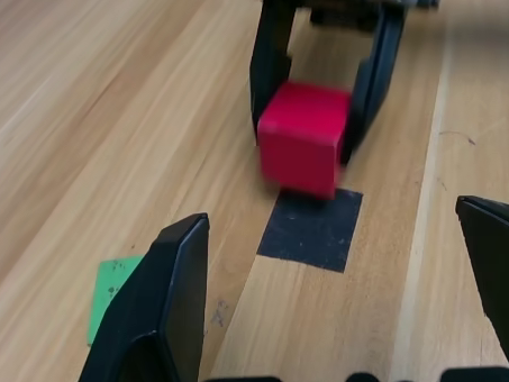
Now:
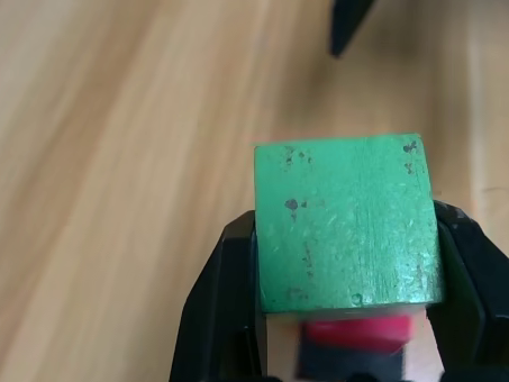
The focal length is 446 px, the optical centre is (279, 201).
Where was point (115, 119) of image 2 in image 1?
[152, 77]
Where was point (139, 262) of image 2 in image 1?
[153, 169]
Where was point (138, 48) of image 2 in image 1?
[178, 32]
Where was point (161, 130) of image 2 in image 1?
[185, 85]
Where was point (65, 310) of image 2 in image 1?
[91, 197]
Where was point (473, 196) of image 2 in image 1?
[431, 136]
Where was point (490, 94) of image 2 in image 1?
[458, 67]
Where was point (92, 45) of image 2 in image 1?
[144, 30]
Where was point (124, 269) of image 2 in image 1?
[140, 173]
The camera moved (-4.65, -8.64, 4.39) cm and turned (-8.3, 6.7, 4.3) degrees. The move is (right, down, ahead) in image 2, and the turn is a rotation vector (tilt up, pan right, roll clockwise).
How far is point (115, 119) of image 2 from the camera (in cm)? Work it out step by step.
In image 1: (152, 77)
Lens distortion: small
With the camera's turn undone = (152, 77) rotated by (8.3, -6.7, -4.3) degrees = (72, 10)
Disparity in y = 10 − 119 = -109 px
Pixels from centre = 10 − 201 = -191 px
Depth = (focal length × move down − pixels from centre × move ahead) / disparity = (446 × (-8.64) − (-191) × 4.39) / (-109) = (-3853.44 − (-838.49)) / (-109) = -3014.95 / (-109) = 27.7 cm
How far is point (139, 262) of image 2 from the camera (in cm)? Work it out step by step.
In image 1: (153, 169)
Lens distortion: small
With the camera's turn undone = (153, 169) rotated by (8.3, -6.7, -4.3) degrees = (86, 112)
Disparity in y = 112 − 262 = -150 px
Pixels from centre = 112 − 201 = -89 px
Depth = (focal length × move down − pixels from centre × move ahead) / disparity = (446 × (-8.64) − (-89) × 4.39) / (-150) = (-3853.44 − (-390.71)) / (-150) = -3462.73 / (-150) = 23.1 cm
